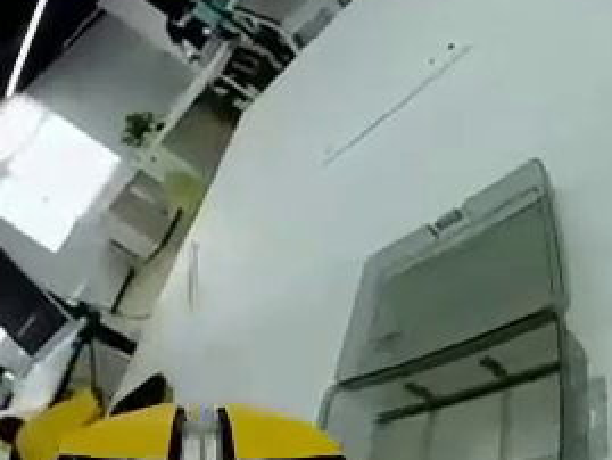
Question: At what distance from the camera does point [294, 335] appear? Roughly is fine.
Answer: It's 19 inches away.

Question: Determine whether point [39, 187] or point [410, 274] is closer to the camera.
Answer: Point [410, 274] is closer.

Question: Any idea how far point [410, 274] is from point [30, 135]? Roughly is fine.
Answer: Close to 216 inches.

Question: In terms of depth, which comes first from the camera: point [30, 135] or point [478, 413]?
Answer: That would be point [478, 413].

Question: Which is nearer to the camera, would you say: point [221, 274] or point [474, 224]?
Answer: Point [474, 224] is the nearer one.

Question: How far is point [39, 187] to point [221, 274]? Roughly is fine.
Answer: Somewhere around 188 inches.

